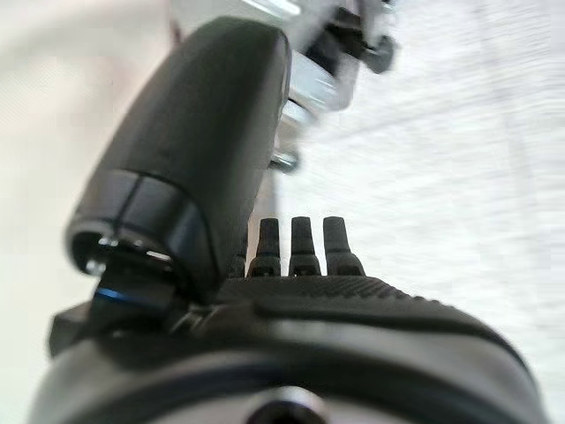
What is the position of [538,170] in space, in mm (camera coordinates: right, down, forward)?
(587, -83, 557)

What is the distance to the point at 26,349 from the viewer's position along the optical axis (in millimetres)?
253

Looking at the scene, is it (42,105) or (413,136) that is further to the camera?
(413,136)

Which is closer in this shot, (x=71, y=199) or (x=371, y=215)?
(x=71, y=199)

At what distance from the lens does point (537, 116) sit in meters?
0.560

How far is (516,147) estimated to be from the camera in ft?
1.854

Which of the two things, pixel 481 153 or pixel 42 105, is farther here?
pixel 481 153

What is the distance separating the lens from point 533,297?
1.822 ft

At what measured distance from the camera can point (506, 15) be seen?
22.51 inches

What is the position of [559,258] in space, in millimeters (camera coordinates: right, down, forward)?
(627, 102, 548)

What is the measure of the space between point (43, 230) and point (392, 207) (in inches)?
24.09

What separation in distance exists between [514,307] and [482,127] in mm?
393

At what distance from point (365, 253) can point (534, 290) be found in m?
0.352

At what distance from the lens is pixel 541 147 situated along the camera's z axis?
1.828ft

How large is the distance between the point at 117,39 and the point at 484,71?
0.717m

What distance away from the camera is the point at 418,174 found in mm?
594

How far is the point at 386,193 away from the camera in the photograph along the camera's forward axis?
60.2 cm

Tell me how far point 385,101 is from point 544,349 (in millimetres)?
635

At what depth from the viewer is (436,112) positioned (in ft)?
1.942

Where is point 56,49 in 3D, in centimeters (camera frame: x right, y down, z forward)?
(-22.1, -17.4, 28.5)

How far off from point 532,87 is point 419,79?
0.234m
